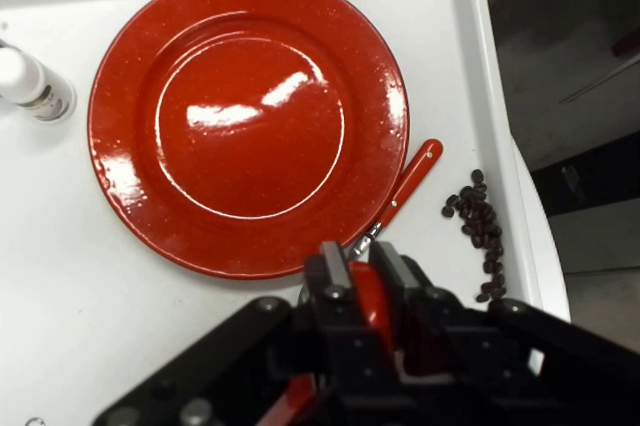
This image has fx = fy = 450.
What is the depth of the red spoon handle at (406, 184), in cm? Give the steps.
Real span: about 8.7 cm
Opposite edges: (379, 222), (438, 140)
Span in pixels = sqrt((438 - 379)^2 + (222 - 140)^2) = 101 px
Distance = focal length * real span / span in pixels = 450 * 8.7 / 101 = 38.8 cm
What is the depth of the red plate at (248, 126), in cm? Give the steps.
Real span: about 25.7 cm
Opposite edges: (89, 139), (407, 139)
Span in pixels = 407 - 89 = 318 px
Distance = focal length * real span / span in pixels = 450 * 25.7 / 318 = 36.4 cm
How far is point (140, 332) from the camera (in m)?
0.369
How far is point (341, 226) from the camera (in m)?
0.361
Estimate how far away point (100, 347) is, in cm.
36.8
